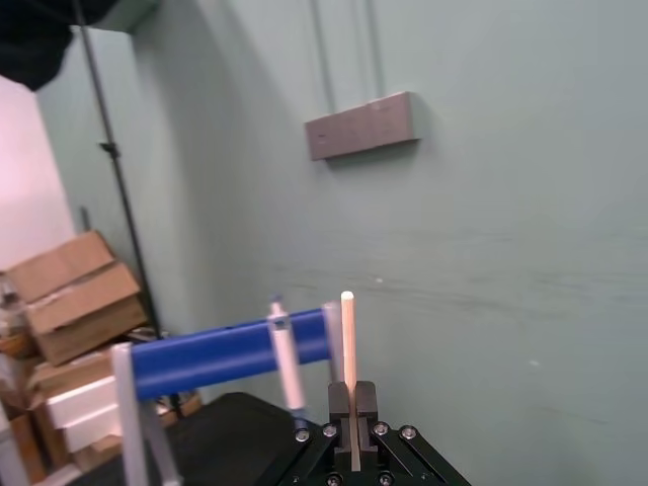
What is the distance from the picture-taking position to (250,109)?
3.498 feet

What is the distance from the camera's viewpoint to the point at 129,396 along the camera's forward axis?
1.605 ft

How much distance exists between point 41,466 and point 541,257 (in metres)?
2.253

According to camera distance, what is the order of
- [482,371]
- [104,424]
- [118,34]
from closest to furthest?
[482,371], [118,34], [104,424]

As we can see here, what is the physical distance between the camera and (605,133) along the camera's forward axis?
22.52 inches

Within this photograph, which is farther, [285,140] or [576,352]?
[285,140]

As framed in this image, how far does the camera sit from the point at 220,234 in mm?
1310

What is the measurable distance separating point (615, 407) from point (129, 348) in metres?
0.750

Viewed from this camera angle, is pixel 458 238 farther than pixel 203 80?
No

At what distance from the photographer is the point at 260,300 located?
1.242 m

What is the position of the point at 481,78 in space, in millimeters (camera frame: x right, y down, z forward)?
(258, -288, 666)

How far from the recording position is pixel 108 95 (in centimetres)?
162.3

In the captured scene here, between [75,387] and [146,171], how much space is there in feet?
2.939

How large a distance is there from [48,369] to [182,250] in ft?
2.448

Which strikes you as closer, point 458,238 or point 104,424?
point 458,238

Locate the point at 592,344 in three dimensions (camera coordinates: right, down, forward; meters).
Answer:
(0.434, 0.156, 0.647)

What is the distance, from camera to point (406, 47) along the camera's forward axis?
0.740 metres

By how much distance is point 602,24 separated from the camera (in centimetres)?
54.8

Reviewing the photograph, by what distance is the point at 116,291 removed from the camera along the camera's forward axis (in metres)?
1.665

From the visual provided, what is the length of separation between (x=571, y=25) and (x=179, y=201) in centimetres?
124.8

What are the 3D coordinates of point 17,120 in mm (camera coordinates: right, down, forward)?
(-1713, -710, 2181)

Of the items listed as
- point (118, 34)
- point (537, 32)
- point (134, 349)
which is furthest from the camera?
point (118, 34)

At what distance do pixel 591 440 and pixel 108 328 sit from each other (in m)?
1.731
